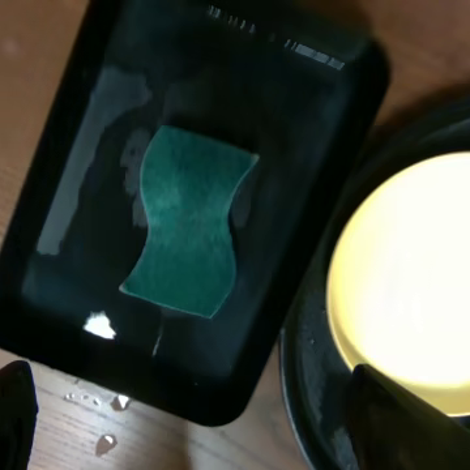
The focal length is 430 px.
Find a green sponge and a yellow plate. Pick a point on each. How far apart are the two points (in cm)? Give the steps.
Green sponge: at (195, 169), depth ≈ 27.0 cm
Yellow plate: at (462, 273), depth ≈ 30.9 cm
Offset across the image ≈ 20.9 cm
Depth offset = 30.9 − 27.0 = 3.9 cm
Total distance = √(offset across the image² + depth offset²) = √(20.9² + 3.9²) = 21.3 cm
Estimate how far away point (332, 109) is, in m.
0.299
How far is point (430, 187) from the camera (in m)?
0.297
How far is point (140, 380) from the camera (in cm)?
30.2
